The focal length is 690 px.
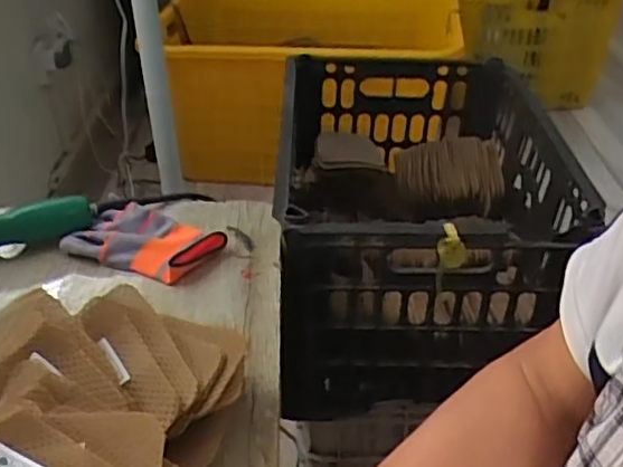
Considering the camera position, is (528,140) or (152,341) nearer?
(152,341)

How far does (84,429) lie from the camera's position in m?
0.436

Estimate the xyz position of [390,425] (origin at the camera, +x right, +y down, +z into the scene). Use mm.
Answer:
(101, 244, 884)

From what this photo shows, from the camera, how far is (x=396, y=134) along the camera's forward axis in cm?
107.8

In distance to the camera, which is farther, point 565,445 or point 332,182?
point 332,182

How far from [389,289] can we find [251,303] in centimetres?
16.1

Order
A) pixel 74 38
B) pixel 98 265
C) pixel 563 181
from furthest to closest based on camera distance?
1. pixel 74 38
2. pixel 563 181
3. pixel 98 265

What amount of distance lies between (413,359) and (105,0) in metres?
1.108

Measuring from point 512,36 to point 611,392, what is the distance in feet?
6.039

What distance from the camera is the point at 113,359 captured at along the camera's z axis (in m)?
0.486

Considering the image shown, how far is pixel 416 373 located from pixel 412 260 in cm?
13.0

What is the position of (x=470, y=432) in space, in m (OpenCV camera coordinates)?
(0.086, 0.108, 0.379)

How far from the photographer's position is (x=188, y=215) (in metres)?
0.731

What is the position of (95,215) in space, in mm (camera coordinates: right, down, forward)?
(-230, -20, 728)

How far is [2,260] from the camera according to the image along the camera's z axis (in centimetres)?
71.1

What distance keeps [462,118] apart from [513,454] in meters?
0.750

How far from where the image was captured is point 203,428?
0.466 metres

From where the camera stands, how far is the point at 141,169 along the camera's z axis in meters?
1.784

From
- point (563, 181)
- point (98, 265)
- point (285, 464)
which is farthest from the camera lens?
point (285, 464)

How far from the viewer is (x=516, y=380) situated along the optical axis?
1.292ft

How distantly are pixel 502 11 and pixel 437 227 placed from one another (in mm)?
1214

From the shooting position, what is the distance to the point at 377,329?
0.743 meters

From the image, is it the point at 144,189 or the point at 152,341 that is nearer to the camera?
the point at 152,341
